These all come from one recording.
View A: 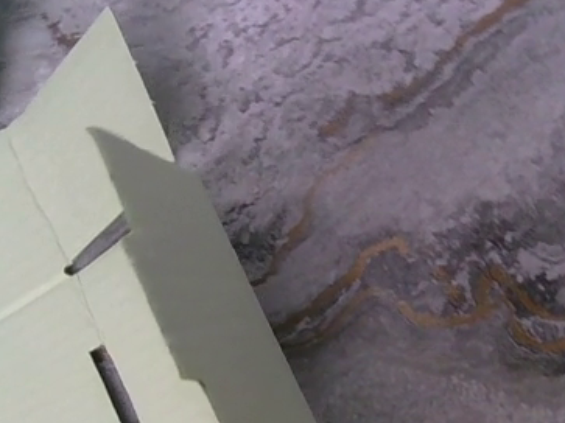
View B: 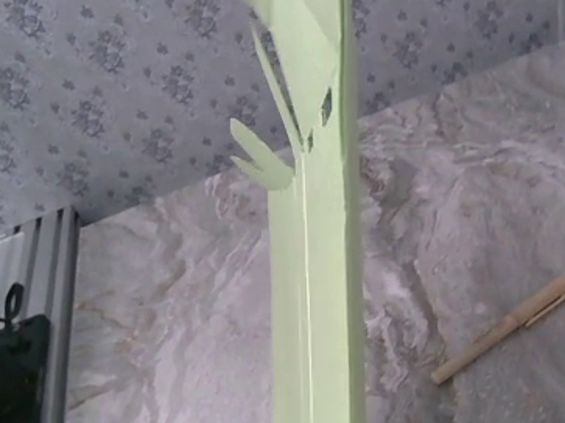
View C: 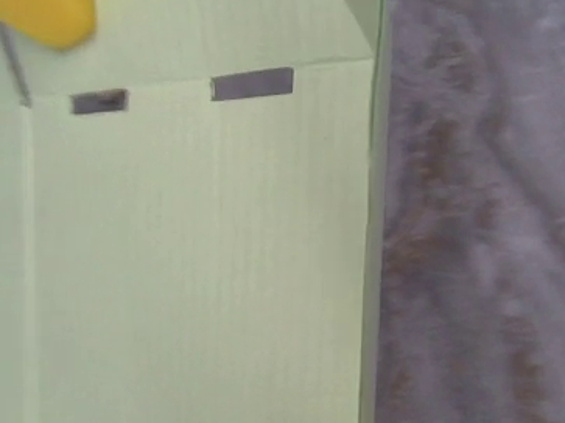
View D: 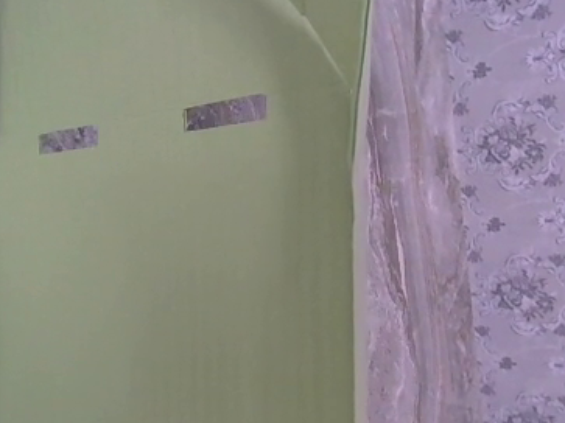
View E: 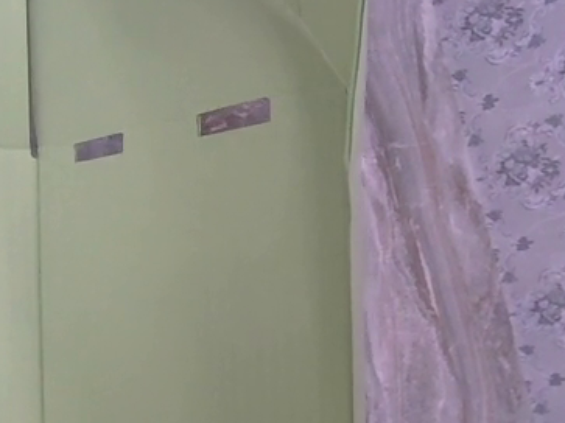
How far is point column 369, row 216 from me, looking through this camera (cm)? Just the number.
34.9

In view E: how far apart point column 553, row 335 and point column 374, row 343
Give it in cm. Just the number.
22.0

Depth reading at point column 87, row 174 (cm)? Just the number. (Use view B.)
81.7

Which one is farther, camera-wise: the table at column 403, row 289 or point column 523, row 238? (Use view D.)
point column 523, row 238

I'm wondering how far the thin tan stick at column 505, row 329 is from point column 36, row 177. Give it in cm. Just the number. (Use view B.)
61.1

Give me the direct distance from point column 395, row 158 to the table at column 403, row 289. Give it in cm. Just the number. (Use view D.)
7.9

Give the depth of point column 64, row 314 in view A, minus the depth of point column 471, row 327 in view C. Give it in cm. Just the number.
-23.6

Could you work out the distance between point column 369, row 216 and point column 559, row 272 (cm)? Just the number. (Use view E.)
20.4

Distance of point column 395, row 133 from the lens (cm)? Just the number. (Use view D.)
36.4

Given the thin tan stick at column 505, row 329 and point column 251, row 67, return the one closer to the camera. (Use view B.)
thin tan stick at column 505, row 329

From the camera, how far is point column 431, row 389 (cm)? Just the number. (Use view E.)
35.7

